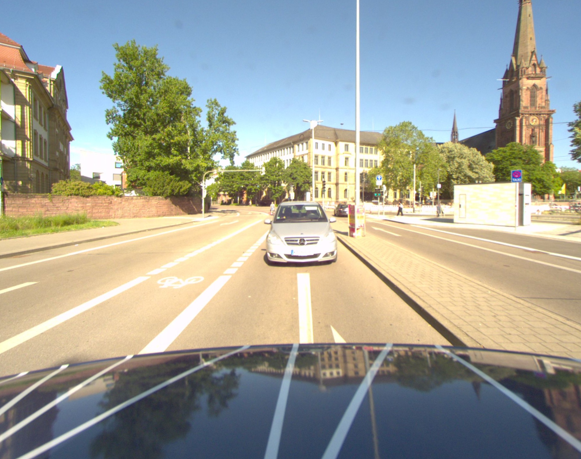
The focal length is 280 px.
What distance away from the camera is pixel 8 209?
68.4 ft

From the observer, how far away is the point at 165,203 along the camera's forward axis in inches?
1235

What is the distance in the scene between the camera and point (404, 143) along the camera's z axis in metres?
61.1

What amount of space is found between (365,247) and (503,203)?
13.9 m

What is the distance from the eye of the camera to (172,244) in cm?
1219

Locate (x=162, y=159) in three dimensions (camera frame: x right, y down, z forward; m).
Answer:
(-14.38, -7.97, 30.92)

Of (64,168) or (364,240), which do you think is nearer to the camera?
(364,240)

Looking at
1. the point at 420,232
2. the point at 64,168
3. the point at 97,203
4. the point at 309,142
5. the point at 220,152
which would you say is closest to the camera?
the point at 420,232

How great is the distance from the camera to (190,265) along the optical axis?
25.8 ft

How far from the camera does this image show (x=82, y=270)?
7.69 meters

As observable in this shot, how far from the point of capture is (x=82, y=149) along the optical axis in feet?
240

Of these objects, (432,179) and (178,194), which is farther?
(432,179)

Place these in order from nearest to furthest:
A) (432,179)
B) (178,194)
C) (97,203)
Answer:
(97,203) → (178,194) → (432,179)

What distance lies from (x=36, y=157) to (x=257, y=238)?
35.5m

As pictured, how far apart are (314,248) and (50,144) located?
162ft

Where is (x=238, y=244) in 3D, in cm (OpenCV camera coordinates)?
(-213, 58, 1169)

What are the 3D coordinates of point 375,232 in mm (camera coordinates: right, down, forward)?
(4468, 149, 14382)

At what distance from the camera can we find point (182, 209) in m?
34.3

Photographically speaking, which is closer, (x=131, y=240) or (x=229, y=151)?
(x=131, y=240)

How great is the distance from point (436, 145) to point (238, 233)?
2381 inches

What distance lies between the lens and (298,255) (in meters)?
6.28

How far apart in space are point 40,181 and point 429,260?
145ft

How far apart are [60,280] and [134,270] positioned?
1.48 meters
